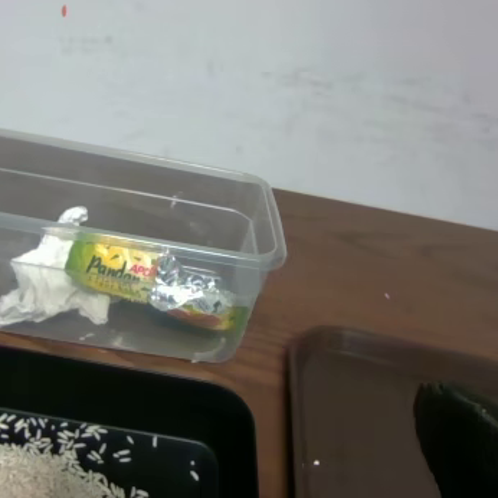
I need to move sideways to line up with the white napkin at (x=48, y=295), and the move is 9 centimeters to the left.
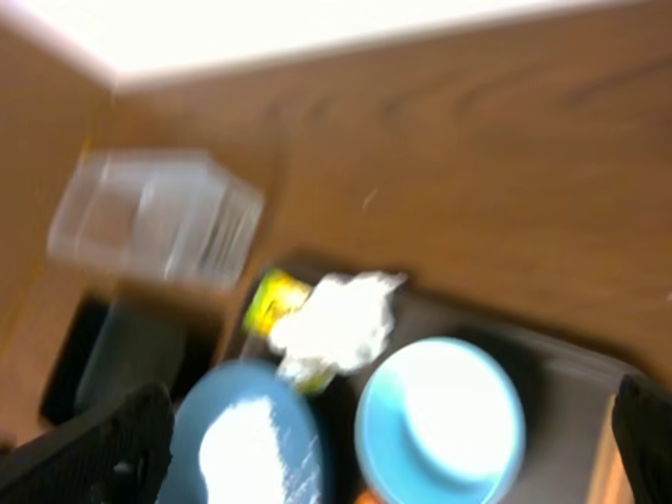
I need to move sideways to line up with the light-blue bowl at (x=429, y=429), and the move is 4 centimeters to the right.
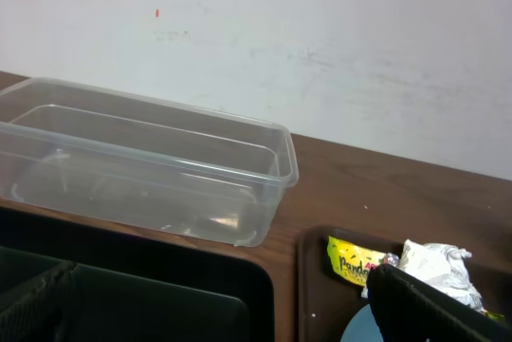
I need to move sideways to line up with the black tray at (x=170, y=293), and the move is 5 centimeters to the left.
